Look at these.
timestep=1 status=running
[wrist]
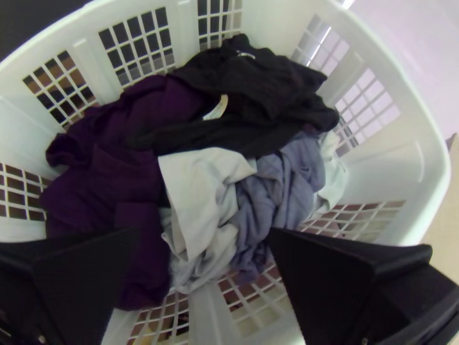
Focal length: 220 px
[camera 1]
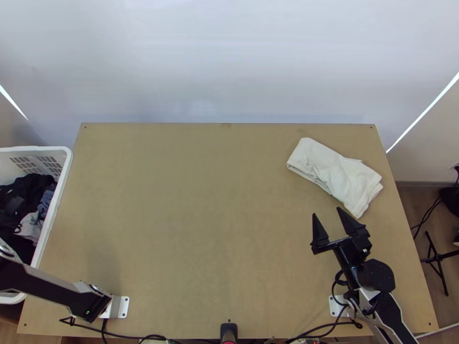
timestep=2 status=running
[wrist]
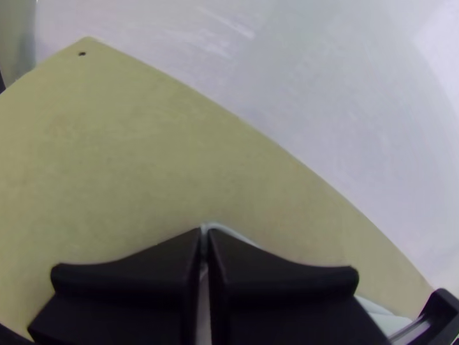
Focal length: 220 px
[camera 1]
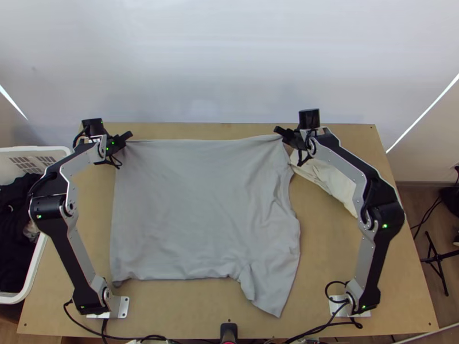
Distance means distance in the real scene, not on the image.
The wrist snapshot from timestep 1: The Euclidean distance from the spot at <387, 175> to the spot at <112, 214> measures 14.3 inches.
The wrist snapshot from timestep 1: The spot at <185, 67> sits 10.6 inches from the camera.
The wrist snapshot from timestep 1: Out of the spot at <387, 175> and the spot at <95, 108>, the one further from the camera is the spot at <95, 108>.
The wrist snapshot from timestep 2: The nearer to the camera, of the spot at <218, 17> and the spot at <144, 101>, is the spot at <144, 101>.
